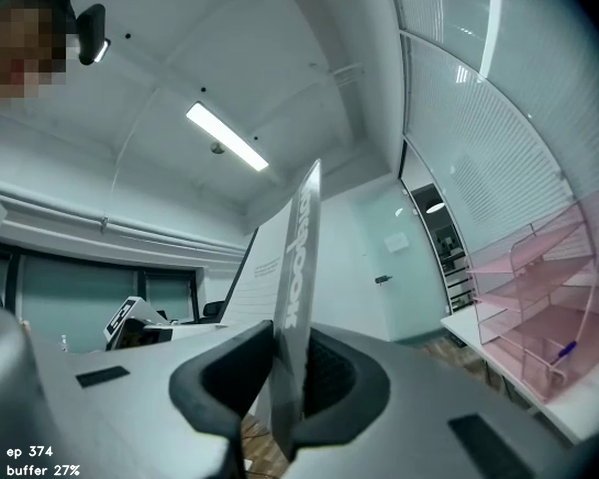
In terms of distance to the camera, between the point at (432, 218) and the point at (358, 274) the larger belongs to the point at (432, 218).
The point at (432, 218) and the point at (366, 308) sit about 2.2 m from each other.
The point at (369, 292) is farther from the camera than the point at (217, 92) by 0.8 m.
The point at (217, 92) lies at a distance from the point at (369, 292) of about 3.2 m.
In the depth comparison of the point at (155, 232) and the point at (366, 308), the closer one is the point at (155, 232).
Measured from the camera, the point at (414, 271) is 2.0 m away.
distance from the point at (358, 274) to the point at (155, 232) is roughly 2.7 m
